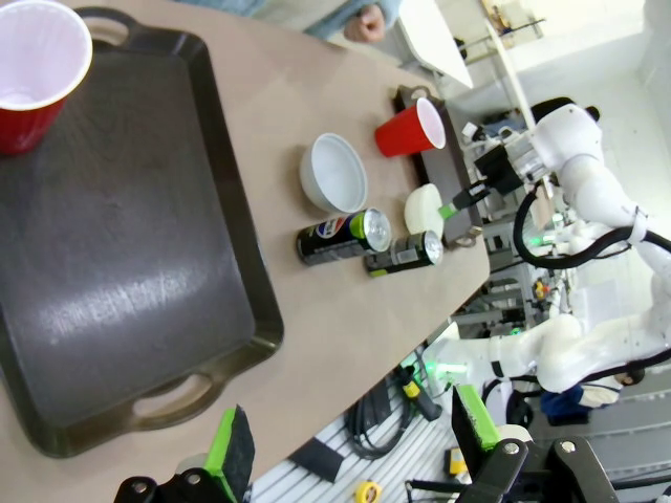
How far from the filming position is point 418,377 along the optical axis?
3.283 ft

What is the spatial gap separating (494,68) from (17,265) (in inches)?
219.68

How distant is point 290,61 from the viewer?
0.58 metres

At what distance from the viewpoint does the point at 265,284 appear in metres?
0.43

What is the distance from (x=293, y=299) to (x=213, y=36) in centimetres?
39.0

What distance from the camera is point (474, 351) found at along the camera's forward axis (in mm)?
1010

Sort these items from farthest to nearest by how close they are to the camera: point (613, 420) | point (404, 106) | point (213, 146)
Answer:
point (613, 420), point (404, 106), point (213, 146)

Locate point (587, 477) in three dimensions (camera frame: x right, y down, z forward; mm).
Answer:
(64, 54, 67)

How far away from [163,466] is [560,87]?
5.71m

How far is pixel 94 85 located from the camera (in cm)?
31.2

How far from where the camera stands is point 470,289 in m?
1.06

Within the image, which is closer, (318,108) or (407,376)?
(318,108)

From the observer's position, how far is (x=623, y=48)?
325.1 centimetres

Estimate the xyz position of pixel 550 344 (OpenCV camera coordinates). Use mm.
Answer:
(570, 215, 838)

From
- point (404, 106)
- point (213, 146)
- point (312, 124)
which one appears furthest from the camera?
point (404, 106)

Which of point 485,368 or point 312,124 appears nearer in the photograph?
point 312,124

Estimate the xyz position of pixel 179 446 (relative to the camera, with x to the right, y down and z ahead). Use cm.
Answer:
(-14.8, 18.9, 33.2)

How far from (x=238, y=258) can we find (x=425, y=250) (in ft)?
0.89

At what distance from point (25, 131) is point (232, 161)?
0.24 m

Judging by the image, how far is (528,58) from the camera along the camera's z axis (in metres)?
4.06

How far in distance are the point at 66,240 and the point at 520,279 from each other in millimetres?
2733

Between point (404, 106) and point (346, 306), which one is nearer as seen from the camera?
point (346, 306)

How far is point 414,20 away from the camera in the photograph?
1.20 metres
